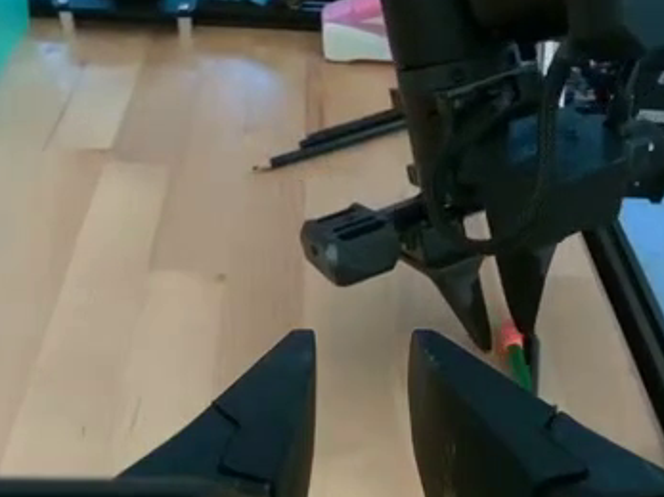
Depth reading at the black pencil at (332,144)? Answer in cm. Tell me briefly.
Roughly 46.5 cm.
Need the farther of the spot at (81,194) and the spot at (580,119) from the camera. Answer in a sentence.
The spot at (81,194) is the more distant one.
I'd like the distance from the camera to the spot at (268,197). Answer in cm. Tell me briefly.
About 42.5 cm.
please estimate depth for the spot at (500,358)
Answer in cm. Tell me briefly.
About 34.8 cm.
